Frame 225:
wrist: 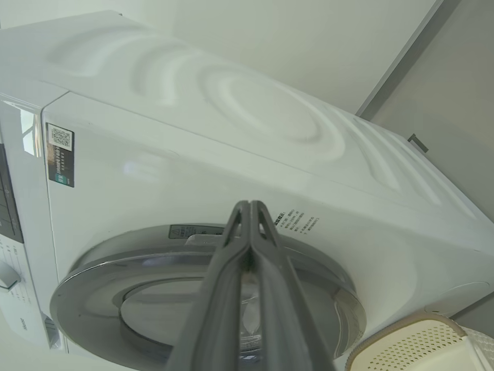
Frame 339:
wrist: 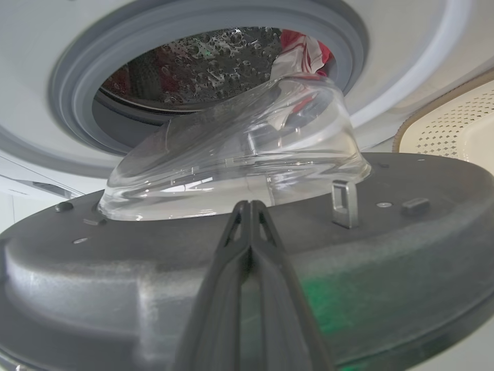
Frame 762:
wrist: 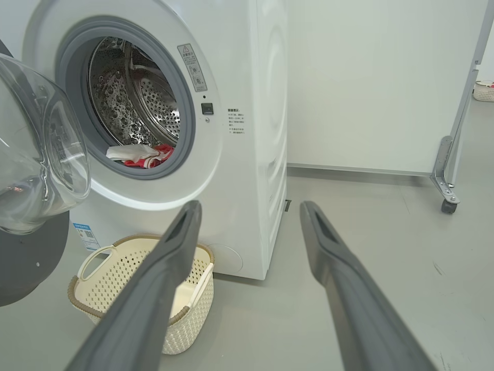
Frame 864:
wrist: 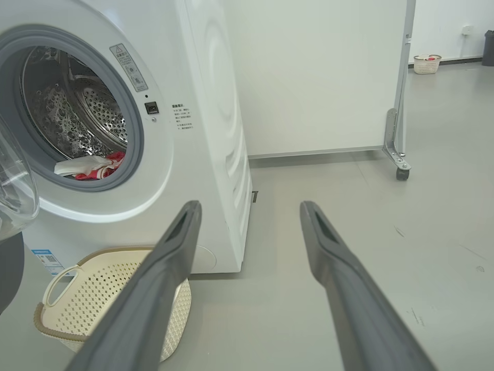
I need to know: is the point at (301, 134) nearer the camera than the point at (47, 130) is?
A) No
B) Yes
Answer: A
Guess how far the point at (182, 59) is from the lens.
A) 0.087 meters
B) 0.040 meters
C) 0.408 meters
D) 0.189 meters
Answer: C
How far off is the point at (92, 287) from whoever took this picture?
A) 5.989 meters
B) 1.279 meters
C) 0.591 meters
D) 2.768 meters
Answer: C
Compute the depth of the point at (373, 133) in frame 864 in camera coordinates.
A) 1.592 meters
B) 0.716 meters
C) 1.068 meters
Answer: C
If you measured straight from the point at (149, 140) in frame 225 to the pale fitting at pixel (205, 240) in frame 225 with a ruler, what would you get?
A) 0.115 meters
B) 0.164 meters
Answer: A
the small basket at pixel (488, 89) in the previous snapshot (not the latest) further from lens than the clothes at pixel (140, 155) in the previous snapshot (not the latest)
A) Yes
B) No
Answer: A
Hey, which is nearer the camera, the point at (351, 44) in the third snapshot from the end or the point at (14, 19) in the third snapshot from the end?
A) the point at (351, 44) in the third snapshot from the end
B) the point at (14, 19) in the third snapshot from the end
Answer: B
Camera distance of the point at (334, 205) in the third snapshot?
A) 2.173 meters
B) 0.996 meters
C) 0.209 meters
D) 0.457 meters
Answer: B
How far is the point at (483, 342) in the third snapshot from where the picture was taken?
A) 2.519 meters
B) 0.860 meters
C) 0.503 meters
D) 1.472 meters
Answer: C
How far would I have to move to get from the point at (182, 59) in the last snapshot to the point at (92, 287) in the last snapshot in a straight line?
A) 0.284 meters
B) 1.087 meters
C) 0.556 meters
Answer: C
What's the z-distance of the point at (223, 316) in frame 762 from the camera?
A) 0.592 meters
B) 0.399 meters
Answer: A
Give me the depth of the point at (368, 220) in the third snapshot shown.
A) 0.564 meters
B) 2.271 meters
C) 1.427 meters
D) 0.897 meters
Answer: D
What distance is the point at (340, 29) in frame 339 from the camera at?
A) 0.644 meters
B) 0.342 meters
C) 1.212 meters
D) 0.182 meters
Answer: D
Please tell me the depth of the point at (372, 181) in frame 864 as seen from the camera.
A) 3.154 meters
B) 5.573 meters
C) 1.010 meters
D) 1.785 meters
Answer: C
